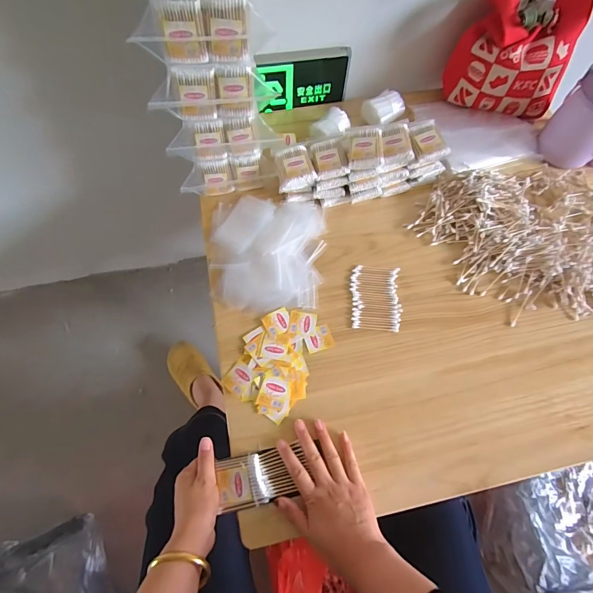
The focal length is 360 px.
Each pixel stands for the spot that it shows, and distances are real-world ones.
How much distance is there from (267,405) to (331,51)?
676 millimetres

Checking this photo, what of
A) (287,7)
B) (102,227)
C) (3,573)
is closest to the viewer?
(287,7)

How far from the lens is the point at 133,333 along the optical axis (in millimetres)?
1078

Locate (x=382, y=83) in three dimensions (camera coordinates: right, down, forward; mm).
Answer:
(182, -449, 768)

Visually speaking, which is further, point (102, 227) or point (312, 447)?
point (102, 227)

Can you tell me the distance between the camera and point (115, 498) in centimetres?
90.8

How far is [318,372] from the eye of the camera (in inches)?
21.29

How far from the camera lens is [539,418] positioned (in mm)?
502

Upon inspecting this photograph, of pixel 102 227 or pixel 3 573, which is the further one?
pixel 102 227

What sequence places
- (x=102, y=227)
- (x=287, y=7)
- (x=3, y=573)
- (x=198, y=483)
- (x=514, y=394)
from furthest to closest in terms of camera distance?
(x=102, y=227) → (x=3, y=573) → (x=287, y=7) → (x=514, y=394) → (x=198, y=483)

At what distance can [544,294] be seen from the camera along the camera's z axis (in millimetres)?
590

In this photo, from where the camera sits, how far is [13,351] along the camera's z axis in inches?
40.50

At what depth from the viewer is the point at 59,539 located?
818 mm

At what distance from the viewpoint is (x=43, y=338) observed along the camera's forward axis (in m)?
1.055

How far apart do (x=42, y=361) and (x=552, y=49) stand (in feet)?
4.525

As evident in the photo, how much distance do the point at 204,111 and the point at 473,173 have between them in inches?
18.69

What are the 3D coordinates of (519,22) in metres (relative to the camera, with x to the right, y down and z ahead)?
(0.384, -0.472, 0.627)

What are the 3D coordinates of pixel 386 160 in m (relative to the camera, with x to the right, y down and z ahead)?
(0.153, -0.233, 0.621)

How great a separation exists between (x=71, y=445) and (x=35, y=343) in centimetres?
31.8

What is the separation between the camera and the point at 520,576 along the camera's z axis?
2.544ft

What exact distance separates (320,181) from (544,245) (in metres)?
0.391

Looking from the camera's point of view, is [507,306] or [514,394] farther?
[507,306]

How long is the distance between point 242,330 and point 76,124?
115.8 centimetres
